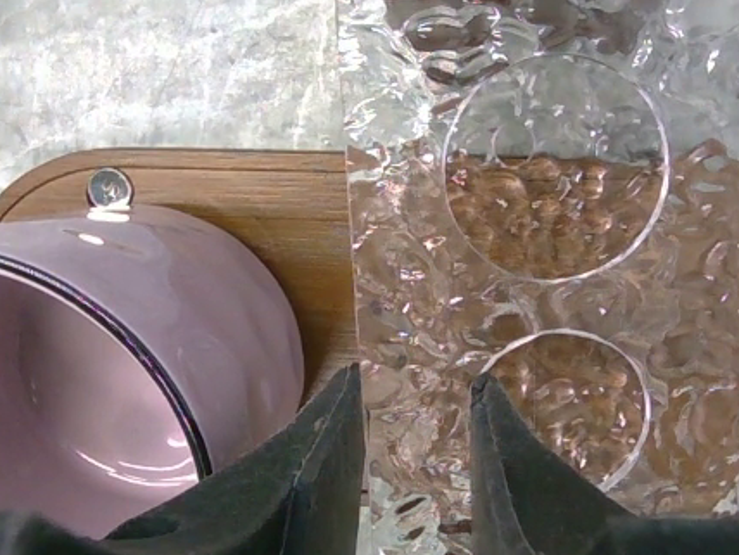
> In this image, how far are the gripper's fingertips from the purple cup located at column 44, row 365? Reply in plain English.
The distance from the fingertips to the purple cup located at column 44, row 365 is 11.4 centimeters.
